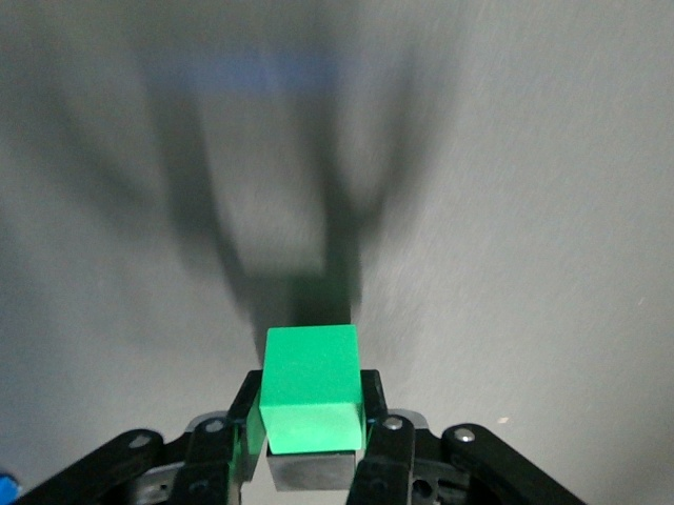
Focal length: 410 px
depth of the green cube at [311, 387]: 13.8 cm
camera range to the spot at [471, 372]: 19.7 cm
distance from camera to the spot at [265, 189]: 14.0 cm
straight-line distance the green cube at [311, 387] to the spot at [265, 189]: 6.9 cm
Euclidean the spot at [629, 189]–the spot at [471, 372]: 10.4 cm
